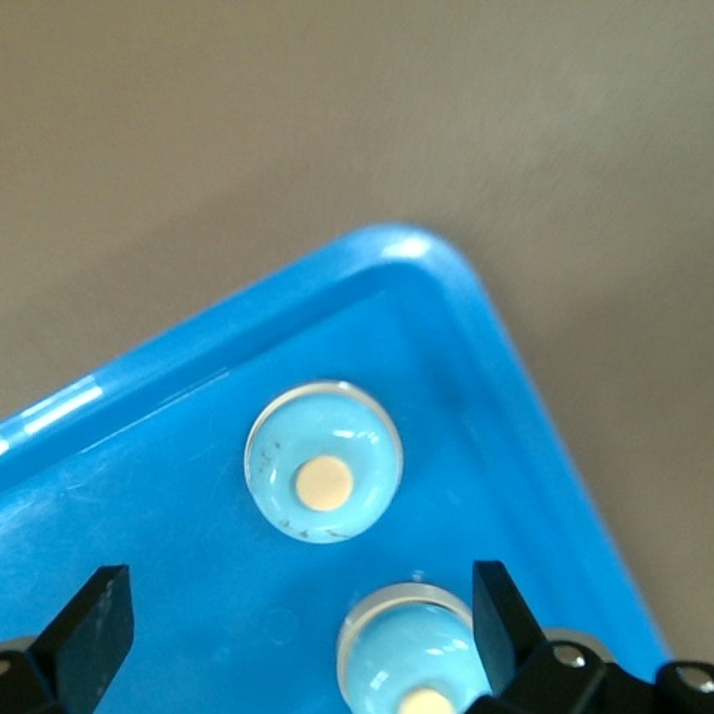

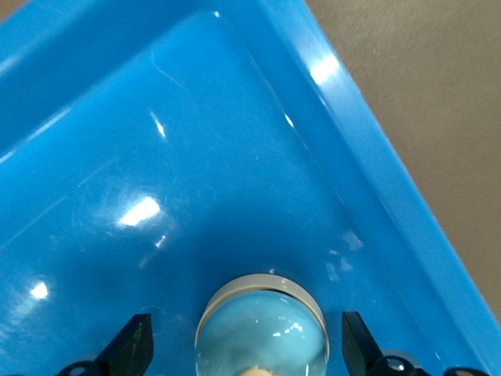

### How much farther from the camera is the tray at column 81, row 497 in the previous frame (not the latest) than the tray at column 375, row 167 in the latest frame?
13 cm

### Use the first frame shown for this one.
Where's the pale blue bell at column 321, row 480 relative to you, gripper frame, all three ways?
0 cm to the right / 1 cm up / 5 cm forward

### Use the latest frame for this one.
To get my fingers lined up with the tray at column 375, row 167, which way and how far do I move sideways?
5 cm to the right

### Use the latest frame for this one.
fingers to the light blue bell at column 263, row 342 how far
4 cm

